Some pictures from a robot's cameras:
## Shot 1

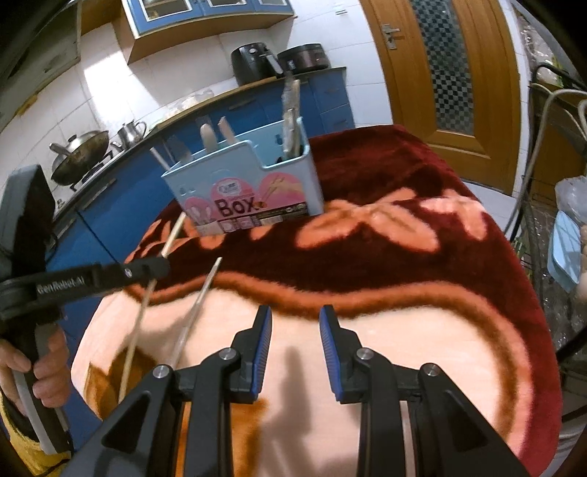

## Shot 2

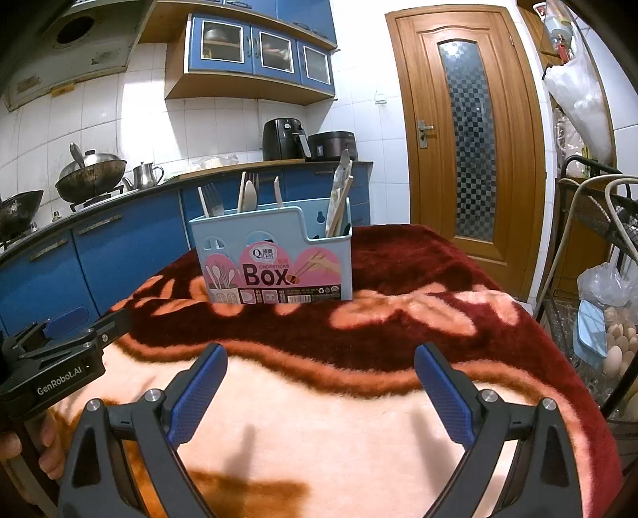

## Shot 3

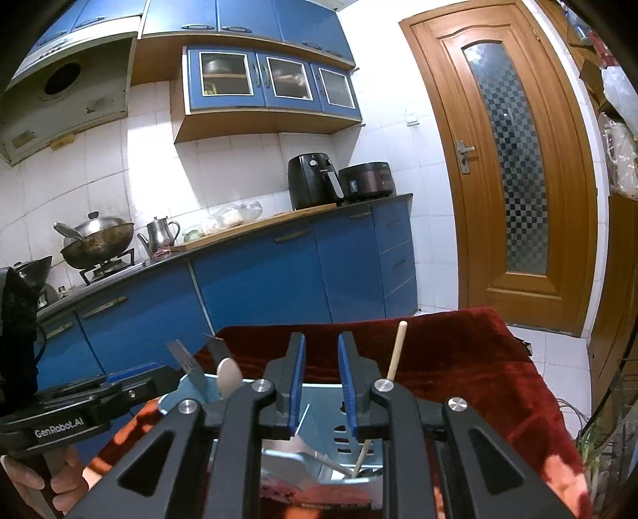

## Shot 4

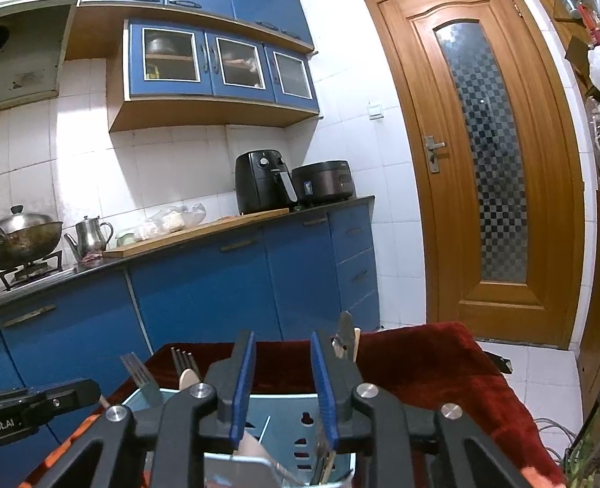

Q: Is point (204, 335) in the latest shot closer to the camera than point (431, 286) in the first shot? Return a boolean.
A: false
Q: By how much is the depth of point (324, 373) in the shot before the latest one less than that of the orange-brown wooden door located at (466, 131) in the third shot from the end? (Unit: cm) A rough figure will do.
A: 70
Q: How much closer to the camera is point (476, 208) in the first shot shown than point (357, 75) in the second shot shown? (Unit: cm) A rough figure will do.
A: 106
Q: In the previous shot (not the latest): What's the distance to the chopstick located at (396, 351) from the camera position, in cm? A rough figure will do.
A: 15
